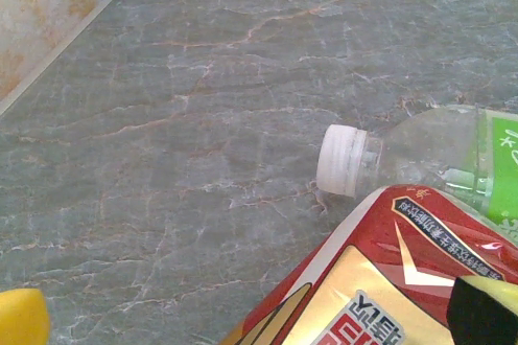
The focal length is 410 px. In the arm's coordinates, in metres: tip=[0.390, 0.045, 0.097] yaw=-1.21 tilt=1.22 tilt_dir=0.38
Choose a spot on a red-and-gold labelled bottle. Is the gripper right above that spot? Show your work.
Red-and-gold labelled bottle: pixel (361, 314)
Going straight down, the gripper lands at: (252, 337)
Offset right in the image: about 0.030 m
Offset up in the image: about 0.005 m
Image right, in the arm's axes = (cos(yaw), sin(yaw)) = (cos(-1.21), sin(-1.21)) = (0.353, -0.936)
Image up, in the arm's axes = (-sin(yaw), cos(yaw)) = (0.936, 0.353)
Move = offset right * image right + offset up * image up = 0.030 * (0.353, -0.936) + 0.005 * (0.936, 0.353) = (0.015, -0.026) m
Goal = tip + move = (0.390, 0.045) + (0.015, -0.026) = (0.405, 0.019) m
Distance to move = sqrt(0.015^2 + (-0.026)^2) = 0.030 m
Lined up (within 0.02 m)? 0.030 >= 0.02, so no
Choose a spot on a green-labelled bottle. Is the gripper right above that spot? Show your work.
Green-labelled bottle: pixel (497, 173)
Going straight down, the gripper lands at: (252, 337)
Offset right in the image: about 0.090 m
Offset up in the image: about 0.057 m
Image right, in the arm's axes = (cos(yaw), sin(yaw)) = (cos(-1.21), sin(-1.21)) = (0.353, -0.936)
Image up, in the arm's axes = (-sin(yaw), cos(yaw)) = (0.936, 0.353)
Move = offset right * image right + offset up * image up = 0.090 * (0.353, -0.936) + 0.057 * (0.936, 0.353) = (0.085, -0.064) m
Goal = tip + move = (0.390, 0.045) + (0.085, -0.064) = (0.475, -0.019) m
Distance to move = sqrt(0.085^2 + (-0.064)^2) = 0.106 m
Lined up (within 0.02 m)? 0.106 >= 0.02, so no
